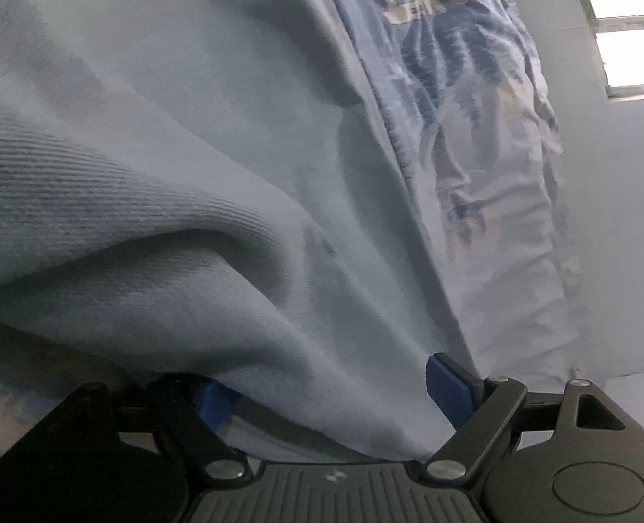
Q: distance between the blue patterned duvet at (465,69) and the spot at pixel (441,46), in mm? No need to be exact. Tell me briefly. About 57 mm.
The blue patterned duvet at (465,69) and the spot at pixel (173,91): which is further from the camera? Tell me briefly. That would be the blue patterned duvet at (465,69).
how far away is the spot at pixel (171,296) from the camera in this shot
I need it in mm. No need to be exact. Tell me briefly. About 90 mm.
